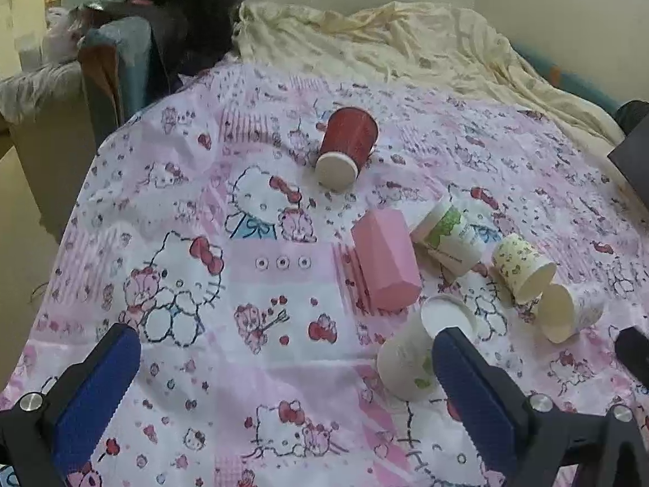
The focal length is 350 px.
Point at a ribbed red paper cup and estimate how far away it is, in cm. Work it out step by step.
Pixel: (353, 131)
Edges: (324, 139), (368, 158)
Size in pixels = sqrt((368 - 324)^2 + (158 - 139)^2) = 48 px
Physical size: about 7.0 cm
Depth = focal length * physical size / size in pixels = 350 * 7.0 / 48 = 51.0 cm
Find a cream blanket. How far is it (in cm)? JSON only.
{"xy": [440, 45], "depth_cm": 125.4}
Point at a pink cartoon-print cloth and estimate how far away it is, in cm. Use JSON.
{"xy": [256, 435], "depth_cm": 23.1}
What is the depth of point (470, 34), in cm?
122.4
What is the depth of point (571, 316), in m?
0.275
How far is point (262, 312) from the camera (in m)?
0.326
